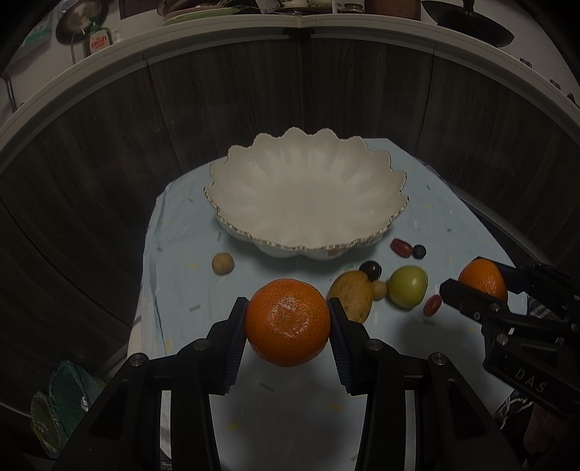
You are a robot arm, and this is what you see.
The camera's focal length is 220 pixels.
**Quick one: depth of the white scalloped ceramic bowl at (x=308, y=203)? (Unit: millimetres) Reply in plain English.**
The camera depth at the white scalloped ceramic bowl at (x=308, y=203) is 336 mm.

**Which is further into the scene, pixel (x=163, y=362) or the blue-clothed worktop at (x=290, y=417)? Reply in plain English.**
For pixel (x=163, y=362) versus the blue-clothed worktop at (x=290, y=417), the deeper object is the blue-clothed worktop at (x=290, y=417).

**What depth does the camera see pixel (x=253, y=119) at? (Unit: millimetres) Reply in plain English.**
The depth of pixel (x=253, y=119) is 531 mm.

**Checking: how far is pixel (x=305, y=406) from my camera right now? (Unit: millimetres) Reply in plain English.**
The camera depth at pixel (x=305, y=406) is 171 mm.

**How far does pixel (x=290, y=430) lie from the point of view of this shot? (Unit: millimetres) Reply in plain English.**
From the viewpoint of this photo, pixel (x=290, y=430) is 156 mm away.

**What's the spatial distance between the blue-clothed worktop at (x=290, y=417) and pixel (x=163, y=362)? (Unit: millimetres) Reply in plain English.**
Pixel (x=163, y=362) lies at a distance from the blue-clothed worktop at (x=290, y=417) of about 158 mm.

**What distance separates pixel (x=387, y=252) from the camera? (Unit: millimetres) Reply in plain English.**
Pixel (x=387, y=252) is at a depth of 279 mm.

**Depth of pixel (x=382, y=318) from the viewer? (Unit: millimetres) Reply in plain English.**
The distance from the camera to pixel (x=382, y=318) is 223 mm.

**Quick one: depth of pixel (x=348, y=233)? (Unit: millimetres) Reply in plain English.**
By my estimate, pixel (x=348, y=233) is 292 mm from the camera.

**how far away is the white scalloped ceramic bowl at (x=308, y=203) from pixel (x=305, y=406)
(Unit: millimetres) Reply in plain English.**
The estimated distance from the white scalloped ceramic bowl at (x=308, y=203) to pixel (x=305, y=406) is 274 mm.

